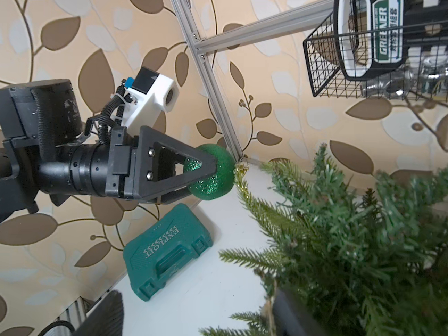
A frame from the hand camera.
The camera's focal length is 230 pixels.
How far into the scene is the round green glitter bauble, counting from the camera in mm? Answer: About 234 mm.
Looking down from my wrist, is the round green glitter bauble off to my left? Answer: No.
